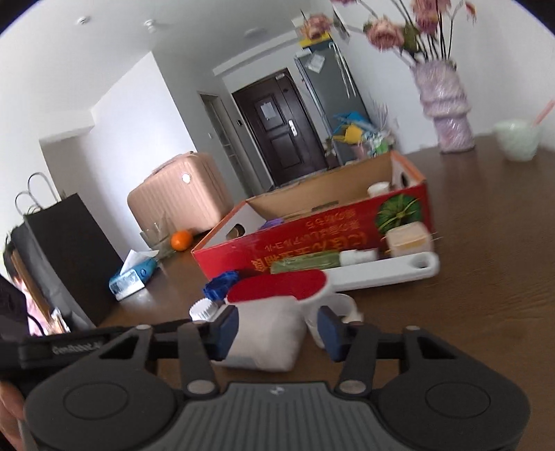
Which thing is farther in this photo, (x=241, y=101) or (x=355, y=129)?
(x=241, y=101)

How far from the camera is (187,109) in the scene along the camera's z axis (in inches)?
107.94

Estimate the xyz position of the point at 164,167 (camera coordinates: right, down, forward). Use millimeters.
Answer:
(-344, -249, 692)

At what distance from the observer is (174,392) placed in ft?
0.175

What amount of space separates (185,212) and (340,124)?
2536mm

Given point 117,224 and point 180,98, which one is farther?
point 117,224

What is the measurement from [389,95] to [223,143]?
270.8cm

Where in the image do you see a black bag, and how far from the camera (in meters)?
[73, 257], 0.492 meters

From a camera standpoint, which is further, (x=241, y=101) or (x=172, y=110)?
(x=241, y=101)

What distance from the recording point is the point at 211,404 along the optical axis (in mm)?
49

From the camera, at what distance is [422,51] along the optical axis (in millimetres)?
399

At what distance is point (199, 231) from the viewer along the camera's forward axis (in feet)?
2.481

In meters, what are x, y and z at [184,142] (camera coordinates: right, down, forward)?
(-1.117, -1.273, 2.701)

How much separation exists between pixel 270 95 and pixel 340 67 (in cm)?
213.8

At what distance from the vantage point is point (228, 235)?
1.510 feet

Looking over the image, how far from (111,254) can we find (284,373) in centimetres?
67.1

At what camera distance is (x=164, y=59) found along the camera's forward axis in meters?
2.406

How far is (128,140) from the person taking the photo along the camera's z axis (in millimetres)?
2752

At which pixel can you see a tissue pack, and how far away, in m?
[134, 276], 0.562 m
